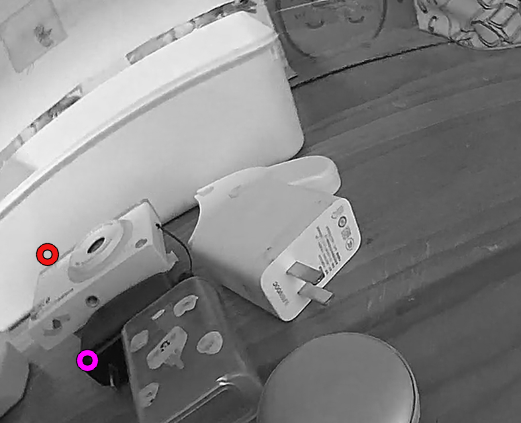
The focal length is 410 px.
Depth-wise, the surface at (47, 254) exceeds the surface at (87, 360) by 0.094 meters.
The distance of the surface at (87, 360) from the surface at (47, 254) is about 0.125 meters.
